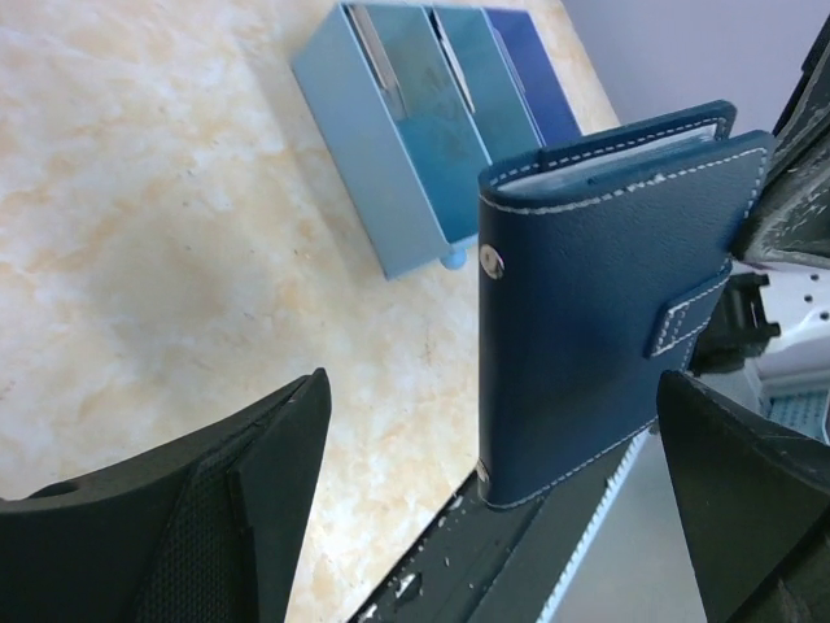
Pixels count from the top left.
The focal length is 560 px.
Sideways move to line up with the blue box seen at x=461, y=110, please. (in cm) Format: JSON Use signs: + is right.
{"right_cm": -2.2}
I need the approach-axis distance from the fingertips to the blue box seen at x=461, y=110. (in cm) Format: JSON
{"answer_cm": 28.3}
